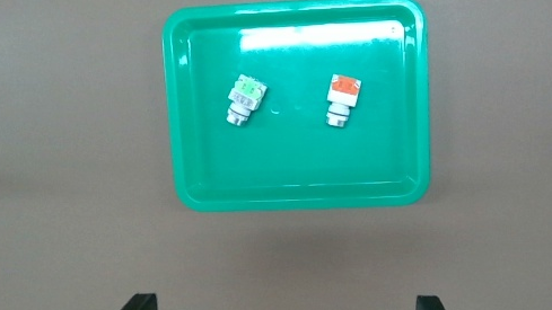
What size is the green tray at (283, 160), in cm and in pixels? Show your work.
Physical span ≈ 32.9 cm
Edges: (169, 111), (427, 98)
Span in the image = √((427 − 169)² + (111 − 98)²) = 258 px
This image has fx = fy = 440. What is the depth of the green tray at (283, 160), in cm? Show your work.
Distance = focal length × physical span / span in the image = 440 × 32.9 / 258 = 56.1 cm
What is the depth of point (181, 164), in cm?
57.1
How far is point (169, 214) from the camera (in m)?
0.609
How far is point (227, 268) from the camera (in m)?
0.613
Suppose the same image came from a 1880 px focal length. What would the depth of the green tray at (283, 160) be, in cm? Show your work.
Distance = focal length × physical span / span in the image = 1880 × 32.9 / 258 = 239.7 cm
